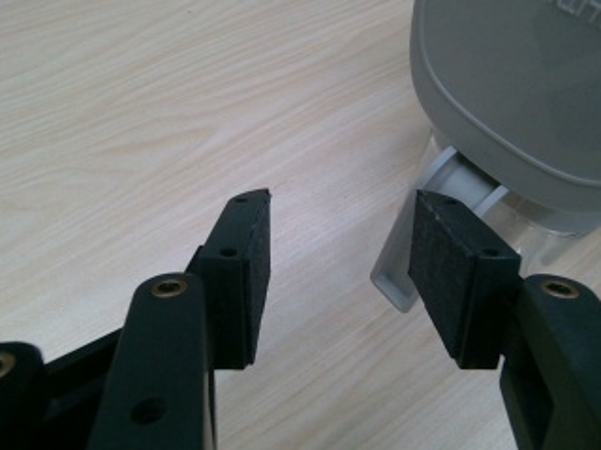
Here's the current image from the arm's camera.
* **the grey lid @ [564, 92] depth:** 9cm.
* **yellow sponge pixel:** Not found.
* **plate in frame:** False.
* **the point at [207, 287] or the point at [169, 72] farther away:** The point at [169, 72].
